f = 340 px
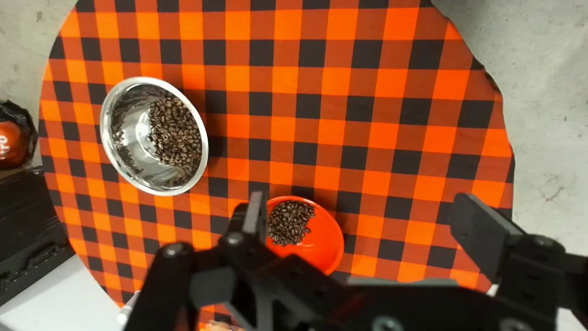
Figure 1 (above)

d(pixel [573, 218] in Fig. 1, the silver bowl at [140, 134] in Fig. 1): 142 cm.
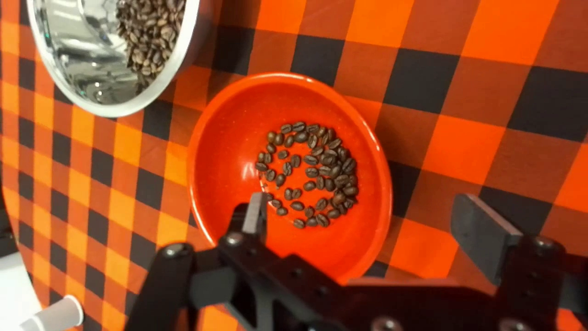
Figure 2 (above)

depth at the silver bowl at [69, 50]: 31 cm.
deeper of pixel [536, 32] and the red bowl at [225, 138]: The red bowl at [225, 138].
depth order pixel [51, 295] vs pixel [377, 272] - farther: Pixel [51, 295].
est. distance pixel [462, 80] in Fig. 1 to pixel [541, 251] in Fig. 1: 42 cm.
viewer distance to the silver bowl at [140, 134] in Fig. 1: 61 cm.
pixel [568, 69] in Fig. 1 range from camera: 106 cm.
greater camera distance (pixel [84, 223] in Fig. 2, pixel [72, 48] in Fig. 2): Pixel [84, 223] in Fig. 2.
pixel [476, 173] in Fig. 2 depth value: 23 cm.
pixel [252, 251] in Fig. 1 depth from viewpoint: 11 cm.
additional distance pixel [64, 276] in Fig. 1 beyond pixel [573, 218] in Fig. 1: 37 cm.
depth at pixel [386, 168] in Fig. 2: 21 cm.
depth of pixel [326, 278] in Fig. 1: 9 cm.
